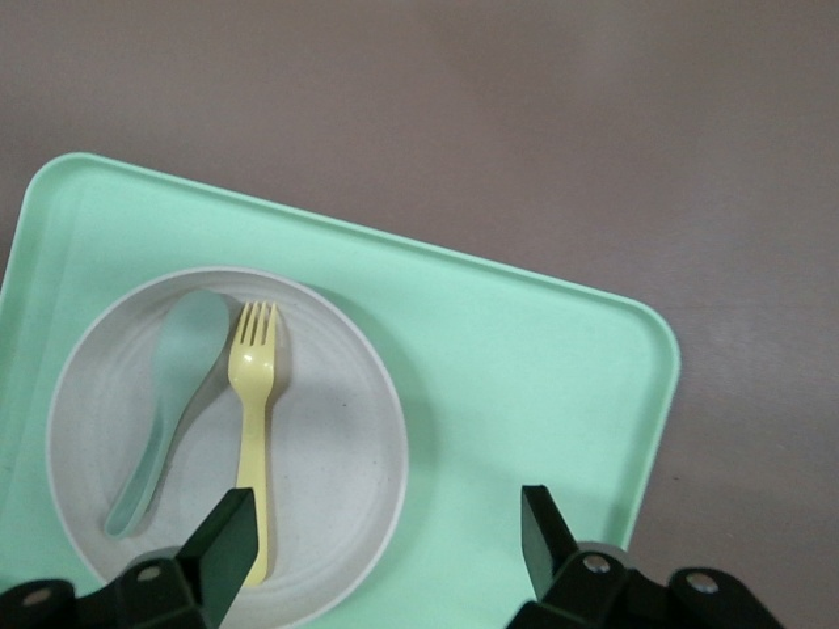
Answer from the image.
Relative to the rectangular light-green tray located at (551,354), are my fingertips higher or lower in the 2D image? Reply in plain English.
The fingertips are lower in the 2D image.
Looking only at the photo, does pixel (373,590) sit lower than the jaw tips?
Yes.
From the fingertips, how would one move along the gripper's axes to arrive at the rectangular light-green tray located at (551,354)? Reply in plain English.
82 mm to the right, 26 mm up and 117 mm forward, relative to the hand.
